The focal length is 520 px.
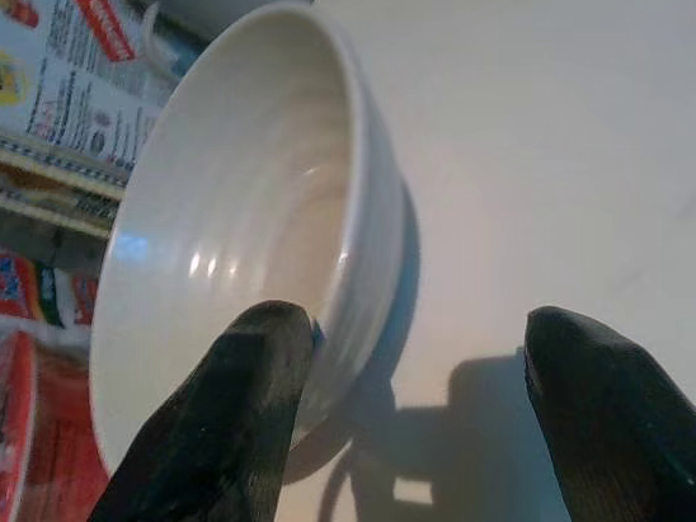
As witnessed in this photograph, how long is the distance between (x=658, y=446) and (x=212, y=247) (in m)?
0.209

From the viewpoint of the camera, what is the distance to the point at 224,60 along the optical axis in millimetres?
208

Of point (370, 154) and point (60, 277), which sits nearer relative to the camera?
point (370, 154)

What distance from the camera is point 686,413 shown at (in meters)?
0.061

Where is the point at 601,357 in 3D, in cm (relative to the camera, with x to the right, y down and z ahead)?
(3.7, 1.4, 7.3)

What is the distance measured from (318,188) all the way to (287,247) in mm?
29

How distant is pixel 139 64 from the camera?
30.0cm

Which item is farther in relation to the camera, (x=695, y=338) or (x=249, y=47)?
(x=249, y=47)

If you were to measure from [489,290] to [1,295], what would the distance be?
260mm

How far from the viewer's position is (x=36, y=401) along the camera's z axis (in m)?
0.206

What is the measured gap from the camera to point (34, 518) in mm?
194

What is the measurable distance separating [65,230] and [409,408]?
27.6cm

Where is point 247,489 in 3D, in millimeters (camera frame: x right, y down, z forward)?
(-13, 29, 65)

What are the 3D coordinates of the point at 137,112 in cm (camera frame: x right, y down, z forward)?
(-11.4, -8.1, 29.2)

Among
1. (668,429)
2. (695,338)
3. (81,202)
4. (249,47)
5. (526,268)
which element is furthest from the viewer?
(81,202)

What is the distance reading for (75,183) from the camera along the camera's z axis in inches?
10.93

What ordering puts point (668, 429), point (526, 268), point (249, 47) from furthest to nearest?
point (249, 47), point (526, 268), point (668, 429)

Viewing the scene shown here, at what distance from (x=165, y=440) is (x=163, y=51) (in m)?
0.298

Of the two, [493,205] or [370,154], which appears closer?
[370,154]

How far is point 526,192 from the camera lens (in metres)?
0.157

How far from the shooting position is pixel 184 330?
22.9 cm

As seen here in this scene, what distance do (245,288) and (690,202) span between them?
0.170 meters

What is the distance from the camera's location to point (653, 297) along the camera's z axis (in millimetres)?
121
